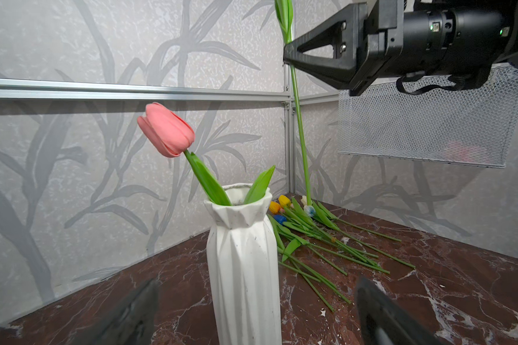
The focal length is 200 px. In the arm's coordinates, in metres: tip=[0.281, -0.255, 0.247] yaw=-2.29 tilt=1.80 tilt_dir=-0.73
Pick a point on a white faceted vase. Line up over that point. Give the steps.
White faceted vase: at (242, 244)
Where the gripper would land: below the image
Gap right in the image ≈ -0.014 m
Gap up in the image ≈ 0.094 m
Image right, in the arm's axes = (cos(yaw), sin(yaw)) = (cos(-2.29), sin(-2.29)) = (-0.659, -0.752)
Image up, in the arm's axes = (-sin(yaw), cos(yaw)) = (0.752, -0.659)
Move = gap right × image right + gap up × image up = -0.014 × (-0.659, -0.752) + 0.094 × (0.752, -0.659) = (0.080, -0.051) m
New position = tip + move = (0.281, -0.255) + (0.080, -0.051) = (0.361, -0.306) m
Length of the move = √(0.080² + (-0.051)²) = 0.095 m
Already lined up (within 0.02 m)? 0.095 ≥ 0.02, so no
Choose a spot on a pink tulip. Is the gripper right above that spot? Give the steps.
Pink tulip: at (166, 129)
Where the gripper would land: below the image
Gap right in the image ≈ -0.070 m
Gap up in the image ≈ 0.092 m
Image right, in the arm's axes = (cos(yaw), sin(yaw)) = (cos(-2.29), sin(-2.29)) = (-0.659, -0.752)
Image up, in the arm's axes = (-sin(yaw), cos(yaw)) = (0.752, -0.659)
Move = gap right × image right + gap up × image up = -0.070 × (-0.659, -0.752) + 0.092 × (0.752, -0.659) = (0.115, -0.008) m
New position = tip + move = (0.281, -0.255) + (0.115, -0.008) = (0.396, -0.263) m
Length of the move = √(0.115² + (-0.008)²) = 0.115 m
Lined up (within 0.02 m)? 0.115 ≥ 0.02, so no
